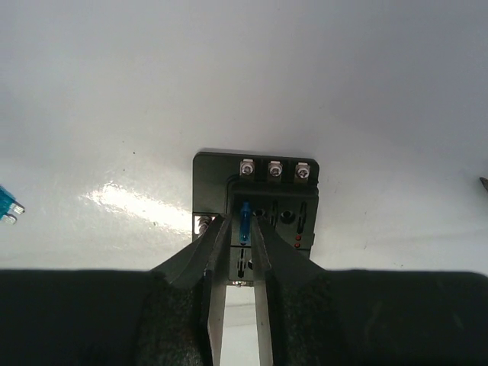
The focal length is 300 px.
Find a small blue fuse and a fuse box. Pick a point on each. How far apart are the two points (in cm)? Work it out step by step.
Small blue fuse: pixel (244, 221), depth ~ 15.8 cm
Fuse box: pixel (255, 207), depth ~ 16.0 cm
Offset across the image ~ 1.0 cm
Depth offset = 16.0 - 15.8 = 0.2 cm
Total distance = sqrt(offset across the image**2 + depth offset**2) = sqrt(1.0**2 + 0.2**2) = 1.0 cm
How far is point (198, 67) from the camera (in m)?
0.152
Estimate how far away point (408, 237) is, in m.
0.186
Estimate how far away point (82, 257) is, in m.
0.190
